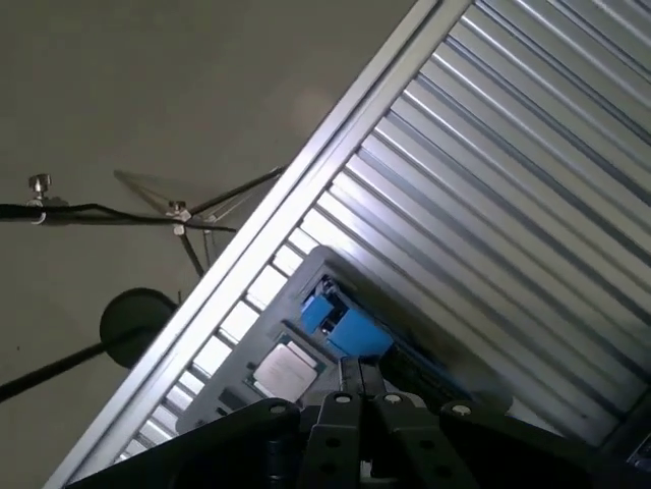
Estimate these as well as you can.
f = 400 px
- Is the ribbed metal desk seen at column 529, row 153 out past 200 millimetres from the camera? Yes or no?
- Yes.
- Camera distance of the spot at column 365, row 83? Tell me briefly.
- 346 millimetres, roughly.
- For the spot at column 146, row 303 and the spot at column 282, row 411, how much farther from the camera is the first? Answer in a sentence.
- The spot at column 146, row 303 sits 981 millimetres further back.
